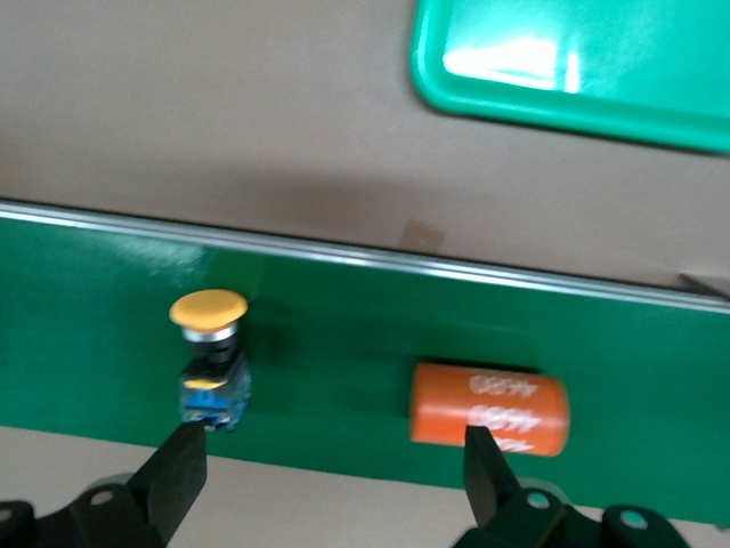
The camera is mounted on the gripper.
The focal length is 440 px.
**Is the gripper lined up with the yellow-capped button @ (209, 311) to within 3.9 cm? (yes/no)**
No.

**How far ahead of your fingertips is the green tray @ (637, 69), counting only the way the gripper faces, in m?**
0.126 m.

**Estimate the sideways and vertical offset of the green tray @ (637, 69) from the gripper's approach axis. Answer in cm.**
Right 17.8 cm and up 17.4 cm.

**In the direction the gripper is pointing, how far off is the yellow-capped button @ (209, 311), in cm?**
7.9 cm.

